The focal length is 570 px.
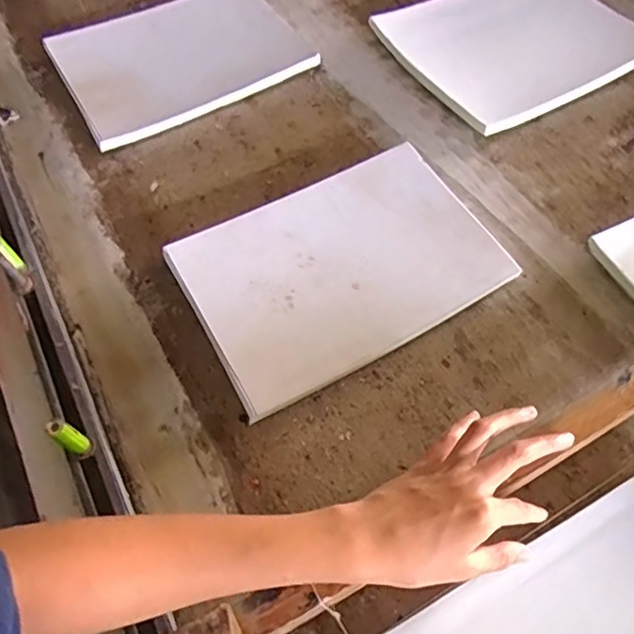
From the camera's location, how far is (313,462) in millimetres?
453

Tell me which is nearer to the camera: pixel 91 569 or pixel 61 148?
pixel 91 569

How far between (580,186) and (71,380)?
1.691 ft

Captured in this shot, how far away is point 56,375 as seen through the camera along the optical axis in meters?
0.46

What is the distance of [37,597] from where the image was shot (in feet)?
0.95

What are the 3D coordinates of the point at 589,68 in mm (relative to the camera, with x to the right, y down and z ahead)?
(318, -291, 659)

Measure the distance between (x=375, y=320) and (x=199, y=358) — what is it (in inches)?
6.12

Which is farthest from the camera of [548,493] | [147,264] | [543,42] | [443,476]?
[543,42]

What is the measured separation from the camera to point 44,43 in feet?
2.35

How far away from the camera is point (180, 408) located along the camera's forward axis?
48.1 cm

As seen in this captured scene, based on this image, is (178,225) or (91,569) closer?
(91,569)

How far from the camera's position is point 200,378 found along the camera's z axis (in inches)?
19.39

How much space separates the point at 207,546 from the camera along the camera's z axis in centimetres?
32.4

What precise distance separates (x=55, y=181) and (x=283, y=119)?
254 mm

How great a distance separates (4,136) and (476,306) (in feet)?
1.81

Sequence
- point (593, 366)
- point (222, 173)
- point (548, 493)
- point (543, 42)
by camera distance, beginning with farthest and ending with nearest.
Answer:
point (543, 42)
point (222, 173)
point (593, 366)
point (548, 493)

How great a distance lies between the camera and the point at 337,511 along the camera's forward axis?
353mm

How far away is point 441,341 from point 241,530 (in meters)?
0.25

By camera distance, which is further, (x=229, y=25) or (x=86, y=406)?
(x=229, y=25)

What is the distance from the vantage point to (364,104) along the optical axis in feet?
2.18

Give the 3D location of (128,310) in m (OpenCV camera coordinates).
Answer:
(-0.171, -0.005, 0.532)

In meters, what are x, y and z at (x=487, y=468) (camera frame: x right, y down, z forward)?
(0.111, 0.099, 0.368)

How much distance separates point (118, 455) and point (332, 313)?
0.21 metres
